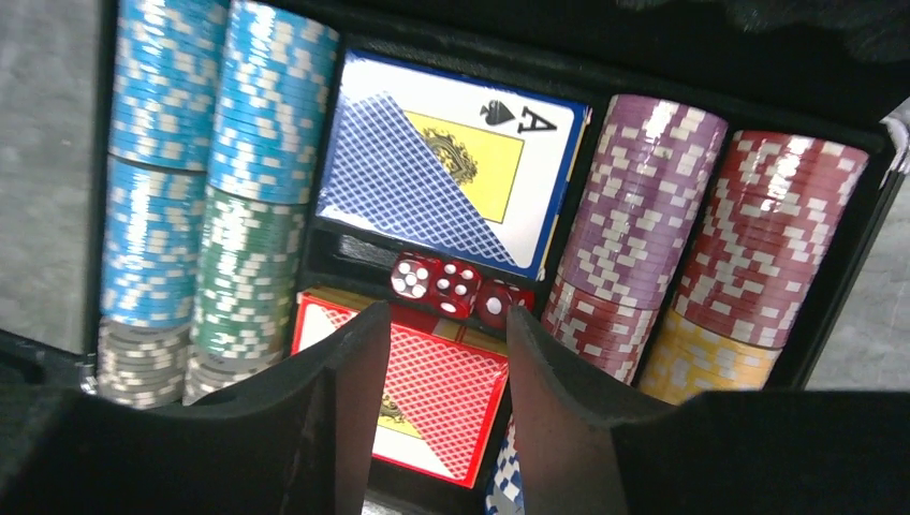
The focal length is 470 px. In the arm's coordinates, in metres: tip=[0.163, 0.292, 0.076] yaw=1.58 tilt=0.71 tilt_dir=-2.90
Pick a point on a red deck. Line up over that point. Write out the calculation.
Red deck: pixel (440, 398)
Where the gripper would land: (469, 283)
Gap right in the image ~ -0.010 m
Gap up in the image ~ -0.048 m
Image right, in the arm's axes = (cos(yaw), sin(yaw)) = (cos(1.58), sin(1.58)) = (-0.009, 1.000)
Image up, in the arm's axes = (-sin(yaw), cos(yaw)) = (-1.000, -0.009)
Move = gap right * image right + gap up * image up = -0.010 * (-0.009, 1.000) + (-0.048) * (-1.000, -0.009) = (0.048, -0.010) m
New position = tip + move = (0.163, 0.292) + (0.048, -0.010) = (0.211, 0.282) m
Distance to move = sqrt(0.048**2 + (-0.010)**2) = 0.049 m
Lined up to begin with (within 0.02 m)? 0.049 >= 0.02, so no
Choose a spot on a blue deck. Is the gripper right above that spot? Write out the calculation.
Blue deck: pixel (451, 161)
Where the gripper would land: (469, 283)
Gap right in the image ~ -0.005 m
Gap up in the image ~ 0.048 m
Image right, in the arm's axes = (cos(yaw), sin(yaw)) = (cos(1.58), sin(1.58)) = (-0.009, 1.000)
Image up, in the arm's axes = (-sin(yaw), cos(yaw)) = (-1.000, -0.009)
Move = gap right * image right + gap up * image up = -0.005 * (-0.009, 1.000) + 0.048 * (-1.000, -0.009) = (-0.048, -0.005) m
New position = tip + move = (0.163, 0.292) + (-0.048, -0.005) = (0.115, 0.287) m
Distance to move = sqrt((-0.048)**2 + (-0.005)**2) = 0.048 m
Lined up (within 0.02 m)? 0.048 >= 0.02, so no
